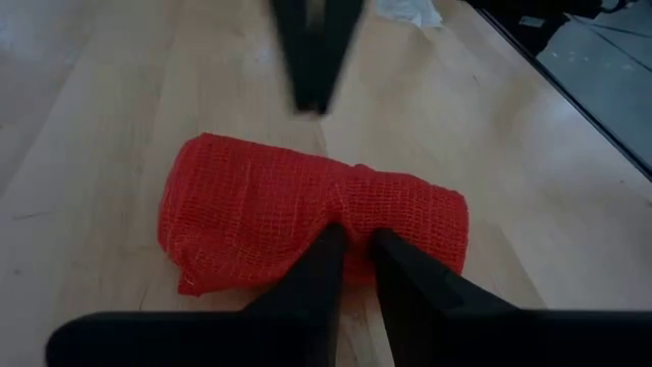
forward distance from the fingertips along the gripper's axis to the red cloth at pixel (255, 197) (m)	0.009
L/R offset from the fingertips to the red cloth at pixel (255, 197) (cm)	3.5 left
